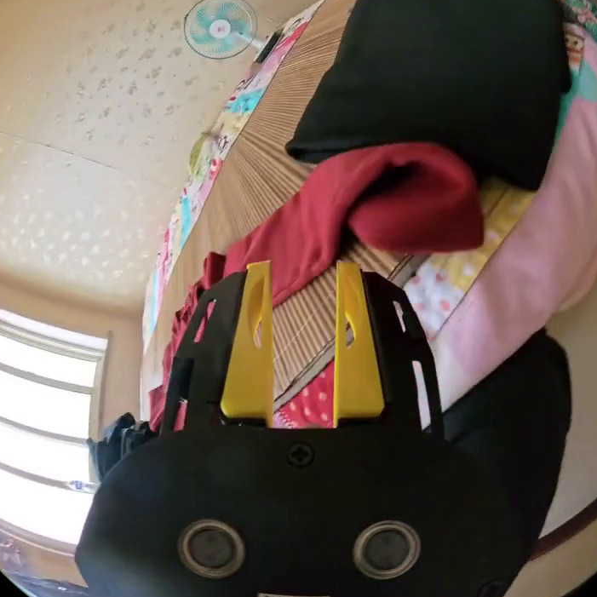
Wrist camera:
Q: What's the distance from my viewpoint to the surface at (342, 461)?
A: It's roughly 1.8 inches from the lens.
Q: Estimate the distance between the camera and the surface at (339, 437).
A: 2.0 inches.
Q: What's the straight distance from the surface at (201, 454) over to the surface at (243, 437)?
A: Around 0.4 inches.
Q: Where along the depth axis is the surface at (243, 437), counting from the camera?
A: About 2.0 inches from the camera.
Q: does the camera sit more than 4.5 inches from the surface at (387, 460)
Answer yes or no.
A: no
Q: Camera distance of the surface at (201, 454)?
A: It's about 1.9 inches away.
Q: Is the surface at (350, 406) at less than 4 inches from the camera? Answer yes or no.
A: yes
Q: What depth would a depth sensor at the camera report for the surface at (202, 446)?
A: 1.9 inches or so.
